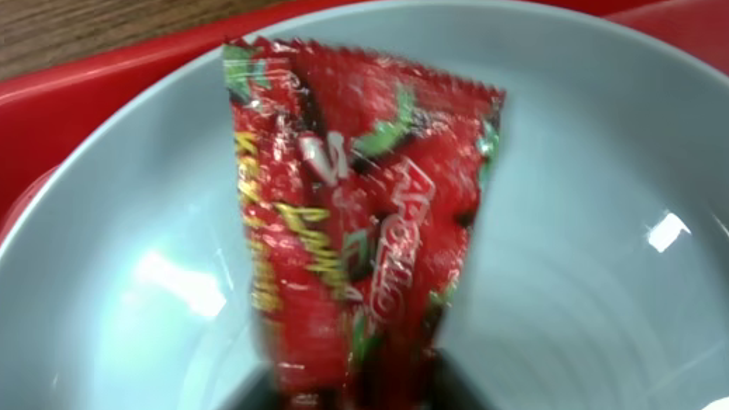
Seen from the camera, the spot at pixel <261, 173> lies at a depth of 7.6 cm.
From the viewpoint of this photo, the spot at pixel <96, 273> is 9.5 cm away.
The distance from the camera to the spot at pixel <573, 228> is 9.8 cm.
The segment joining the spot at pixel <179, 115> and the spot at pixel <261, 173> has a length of 2.5 cm.
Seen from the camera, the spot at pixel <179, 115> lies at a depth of 8.8 cm.
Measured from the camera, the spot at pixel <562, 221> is 9.8 cm away.
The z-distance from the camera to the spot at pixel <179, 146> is 9.2 cm.
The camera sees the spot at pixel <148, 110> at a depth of 8.5 cm.
